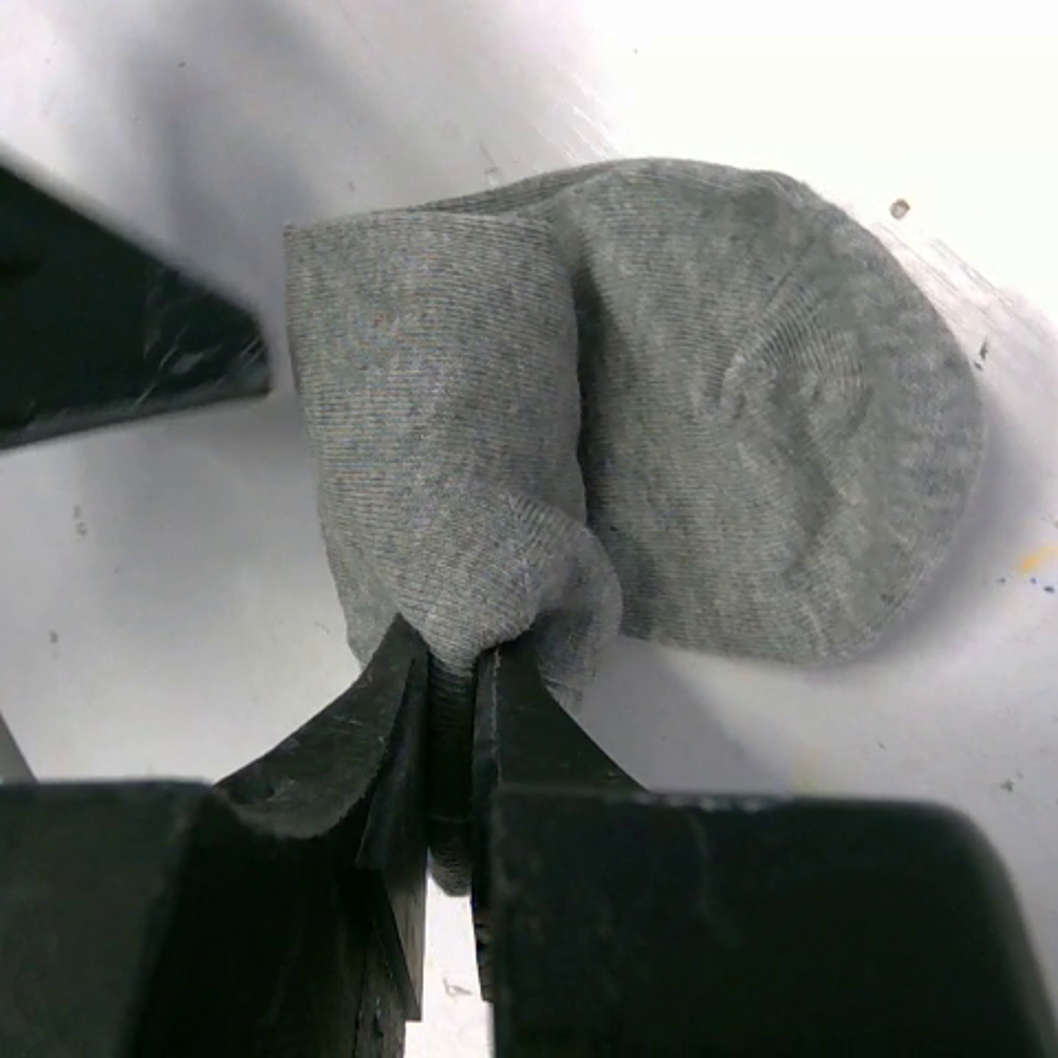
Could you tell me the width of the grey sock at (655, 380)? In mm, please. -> Something like 95 mm.
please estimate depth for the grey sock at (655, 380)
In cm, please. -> Somewhere near 13.6 cm.
